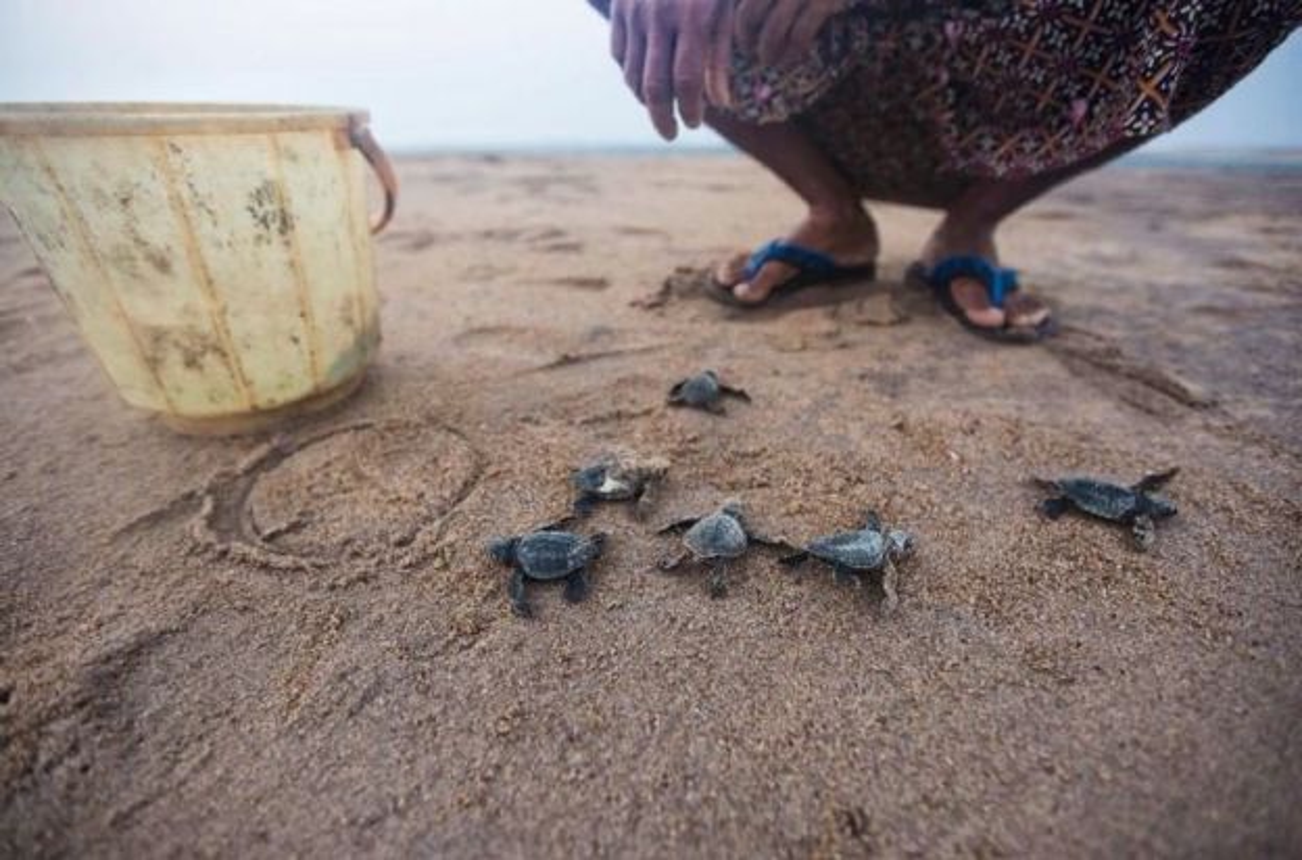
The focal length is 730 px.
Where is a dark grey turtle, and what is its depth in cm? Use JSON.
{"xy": [1115, 502], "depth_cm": 43.5}
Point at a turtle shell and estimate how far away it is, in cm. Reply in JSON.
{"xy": [553, 554], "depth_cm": 40.3}
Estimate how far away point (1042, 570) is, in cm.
41.1
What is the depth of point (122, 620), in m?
0.380
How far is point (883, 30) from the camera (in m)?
0.611
